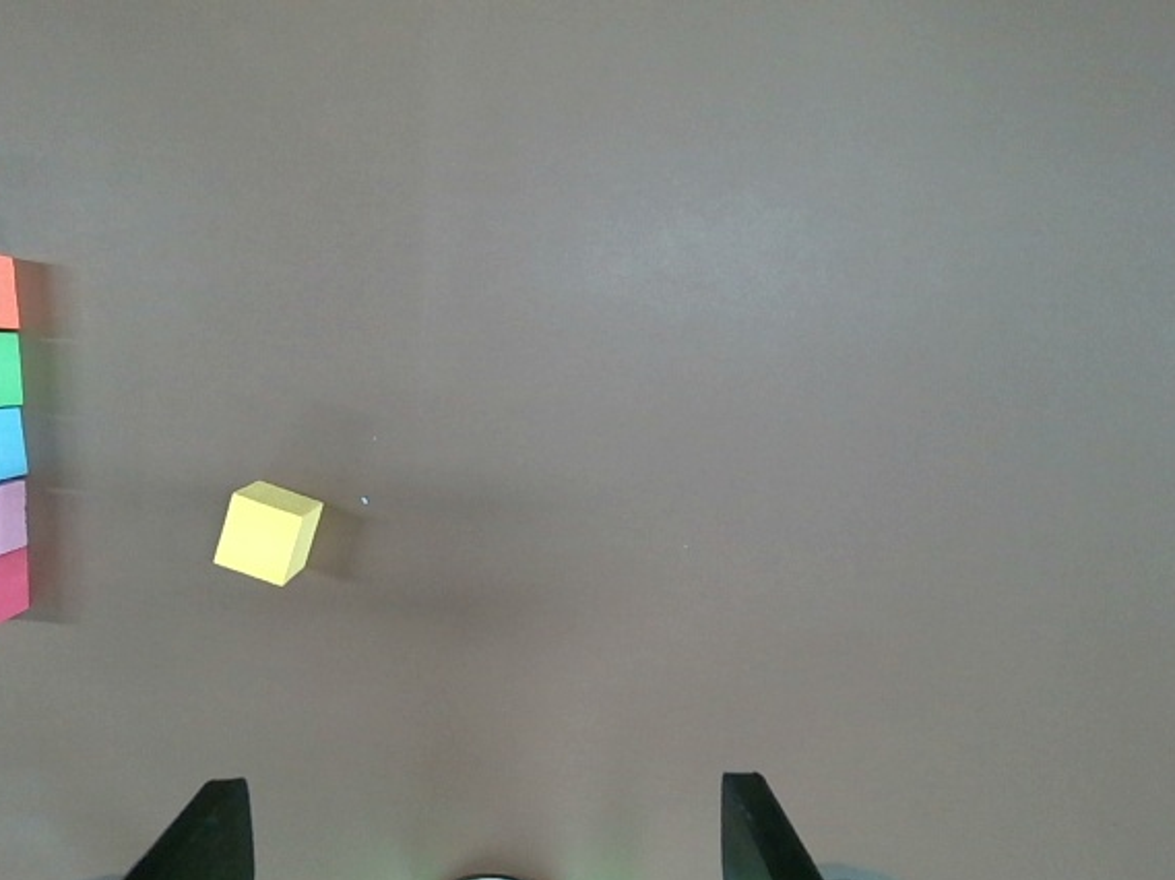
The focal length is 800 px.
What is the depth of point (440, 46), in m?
0.623
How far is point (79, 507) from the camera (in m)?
0.707
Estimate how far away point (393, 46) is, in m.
0.624
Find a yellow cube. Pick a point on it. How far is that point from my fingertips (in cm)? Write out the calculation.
Where the fingertips would meet: pixel (487, 790), depth ≈ 16.4 cm
Yellow cube: pixel (271, 521), depth ≈ 63.9 cm
Ahead = object depth - fingertip depth = 63.9 - 16.4 = 47.5 cm
Right of the fingertips ≈ -20.4 cm
Down from the fingertips ≈ -4.2 cm
Total distance = √(ahead² + right² + down²) = √(47.5² + (-20.4)² + (-4.2)²) = 51.9 cm
